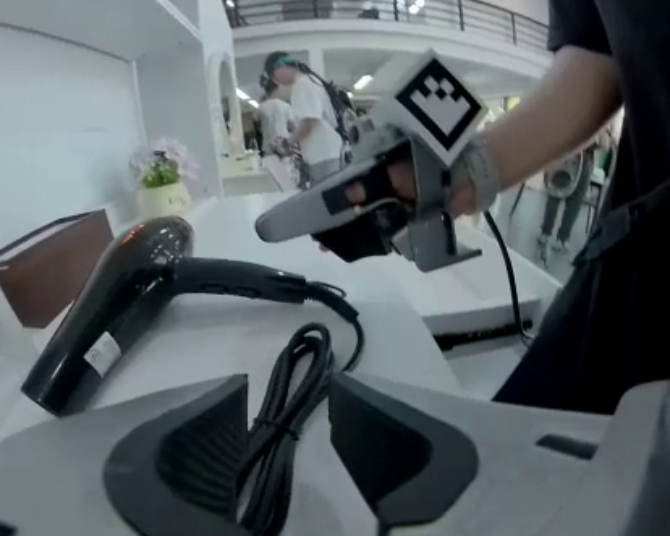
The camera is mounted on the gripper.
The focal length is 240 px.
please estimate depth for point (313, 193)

0.163 m

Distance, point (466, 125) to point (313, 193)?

0.118 m

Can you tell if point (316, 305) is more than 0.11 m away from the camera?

Yes

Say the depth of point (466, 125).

0.149 m

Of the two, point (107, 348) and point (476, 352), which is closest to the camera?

Point (107, 348)

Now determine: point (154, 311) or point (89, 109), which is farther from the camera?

Point (89, 109)

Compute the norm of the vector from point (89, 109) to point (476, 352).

0.956 m

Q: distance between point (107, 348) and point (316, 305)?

0.190 m

